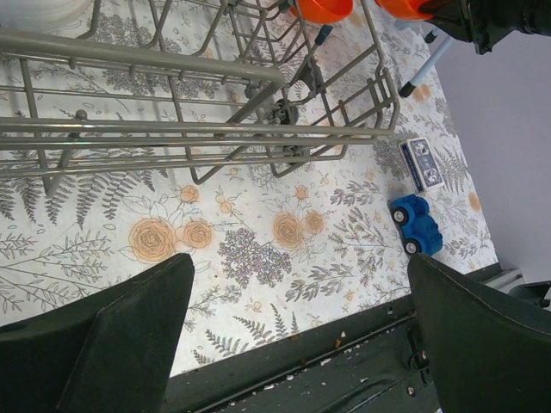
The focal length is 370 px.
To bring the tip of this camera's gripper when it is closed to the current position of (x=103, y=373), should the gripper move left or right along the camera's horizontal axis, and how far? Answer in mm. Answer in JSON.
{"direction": "left", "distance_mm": 50}

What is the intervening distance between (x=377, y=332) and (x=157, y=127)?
36.5 cm

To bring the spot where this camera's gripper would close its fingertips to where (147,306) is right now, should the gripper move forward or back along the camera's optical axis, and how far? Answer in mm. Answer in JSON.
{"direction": "back", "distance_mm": 41}

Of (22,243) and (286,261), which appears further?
(286,261)

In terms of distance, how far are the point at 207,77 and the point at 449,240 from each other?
0.457 metres

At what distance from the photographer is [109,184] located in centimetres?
32.4

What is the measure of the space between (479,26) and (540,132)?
38.1cm

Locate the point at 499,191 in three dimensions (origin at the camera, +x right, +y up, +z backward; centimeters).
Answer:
(46.6, 3.1, -72.8)

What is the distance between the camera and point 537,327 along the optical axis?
68mm

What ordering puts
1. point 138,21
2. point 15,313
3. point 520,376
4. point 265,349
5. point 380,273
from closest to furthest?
1. point 520,376
2. point 15,313
3. point 265,349
4. point 138,21
5. point 380,273

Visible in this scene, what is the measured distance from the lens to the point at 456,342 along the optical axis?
0.099 metres

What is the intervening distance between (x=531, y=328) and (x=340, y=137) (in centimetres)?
24.3

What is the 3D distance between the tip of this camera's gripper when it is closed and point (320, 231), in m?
0.296

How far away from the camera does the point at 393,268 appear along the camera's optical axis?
0.496 meters

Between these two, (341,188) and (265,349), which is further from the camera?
(341,188)

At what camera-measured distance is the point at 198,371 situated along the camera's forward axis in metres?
0.318

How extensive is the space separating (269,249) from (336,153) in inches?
7.19

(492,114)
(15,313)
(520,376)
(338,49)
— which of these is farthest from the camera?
(492,114)

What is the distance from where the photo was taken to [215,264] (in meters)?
0.355

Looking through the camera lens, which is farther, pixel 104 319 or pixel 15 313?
pixel 15 313

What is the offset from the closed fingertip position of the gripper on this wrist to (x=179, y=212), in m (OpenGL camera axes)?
(-0.099, 0.014, -0.202)

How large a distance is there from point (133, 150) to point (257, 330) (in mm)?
203

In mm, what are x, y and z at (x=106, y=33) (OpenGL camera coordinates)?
(-159, 163, -364)

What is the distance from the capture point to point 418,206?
1.736 ft

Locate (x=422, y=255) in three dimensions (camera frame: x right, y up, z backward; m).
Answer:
(0.055, -0.019, -0.134)

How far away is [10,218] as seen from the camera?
0.915ft

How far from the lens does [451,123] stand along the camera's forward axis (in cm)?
73.2
